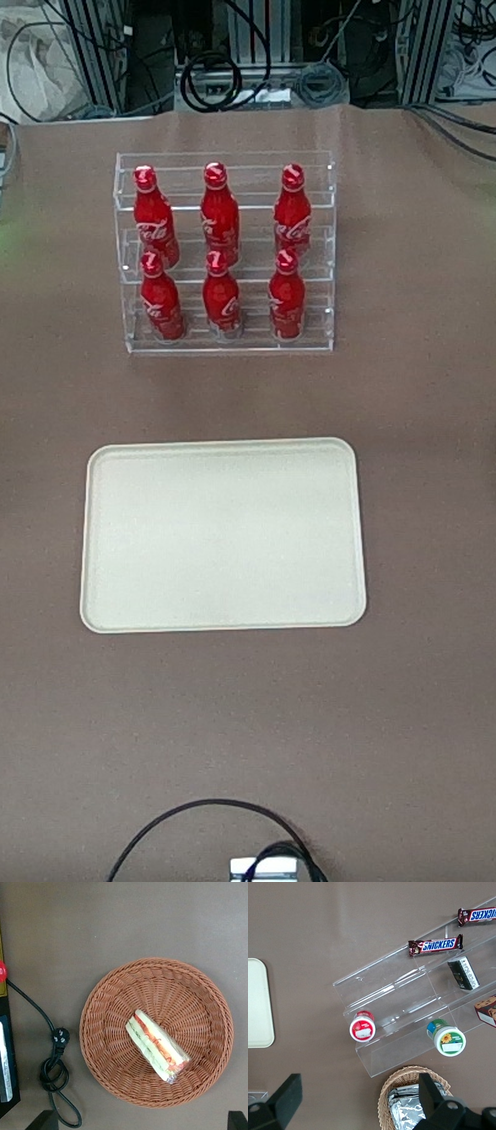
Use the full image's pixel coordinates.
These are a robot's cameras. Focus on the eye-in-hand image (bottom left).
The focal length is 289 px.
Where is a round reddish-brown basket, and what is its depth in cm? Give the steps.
Pixel: (105, 1056)
Opposite edges: (80, 1032), (233, 1032)
Size in pixels = 233 - 80 = 153 px
True size ≈ 29.0 cm
Depth = focal length × true size / size in pixels = 289 × 29.0 / 153 = 54.8 cm
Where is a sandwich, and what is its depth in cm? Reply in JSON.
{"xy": [156, 1047], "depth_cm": 51.3}
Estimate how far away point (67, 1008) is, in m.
0.593
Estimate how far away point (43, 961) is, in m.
0.576
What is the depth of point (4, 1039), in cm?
51.8
